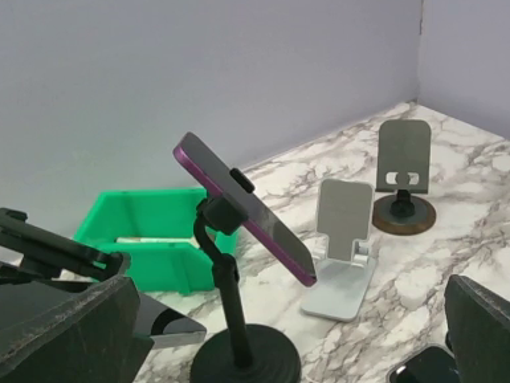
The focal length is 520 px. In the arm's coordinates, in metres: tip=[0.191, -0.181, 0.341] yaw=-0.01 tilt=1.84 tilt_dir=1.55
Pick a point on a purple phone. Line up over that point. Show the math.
Purple phone: pixel (194, 155)
Going straight down, the gripper lands: below the picture
Error right in the picture: about -0.084 m
Error up in the picture: about 0.222 m
Picture right, in the arm's axes = (cos(yaw), sin(yaw)) = (cos(-0.01), sin(-0.01)) = (1.000, -0.010)
Picture up, in the arm's axes = (-sin(yaw), cos(yaw)) = (0.010, 1.000)
Move = error right * picture right + error up * picture up = -0.084 * (1.000, -0.010) + 0.222 * (0.010, 1.000) = (-0.082, 0.223) m
New position = tip + move = (0.191, -0.181) + (-0.082, 0.223) = (0.109, 0.042) m
Length of the move = sqrt((-0.082)^2 + 0.223^2) = 0.238 m
Lined up before the move (within 0.02 m)? 0.238 >= 0.02, so no
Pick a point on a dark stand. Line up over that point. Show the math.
Dark stand: pixel (247, 369)
Going straight down, the gripper lands: below the picture
Error right in the picture: about -0.078 m
Error up in the picture: about 0.230 m
Picture right, in the arm's axes = (cos(yaw), sin(yaw)) = (cos(-0.01), sin(-0.01)) = (1.000, -0.010)
Picture up, in the arm's axes = (-sin(yaw), cos(yaw)) = (0.010, 1.000)
Move = error right * picture right + error up * picture up = -0.078 * (1.000, -0.010) + 0.230 * (0.010, 1.000) = (-0.076, 0.231) m
New position = tip + move = (0.191, -0.181) + (-0.076, 0.231) = (0.115, 0.050) m
Length of the move = sqrt((-0.076)^2 + 0.231^2) = 0.243 m
Lined up before the move (within 0.02 m)? 0.243 >= 0.02, so no
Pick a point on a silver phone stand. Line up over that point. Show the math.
Silver phone stand: pixel (343, 210)
Going straight down, the gripper lands: below the picture
Error right in the picture: about 0.026 m
Error up in the picture: about 0.380 m
Picture right, in the arm's axes = (cos(yaw), sin(yaw)) = (cos(-0.01), sin(-0.01)) = (1.000, -0.010)
Picture up, in the arm's axes = (-sin(yaw), cos(yaw)) = (0.010, 1.000)
Move = error right * picture right + error up * picture up = 0.026 * (1.000, -0.010) + 0.380 * (0.010, 1.000) = (0.030, 0.380) m
New position = tip + move = (0.191, -0.181) + (0.030, 0.380) = (0.221, 0.199) m
Length of the move = sqrt(0.030^2 + 0.380^2) = 0.381 m
Lined up before the move (within 0.02 m)? 0.381 >= 0.02, so no
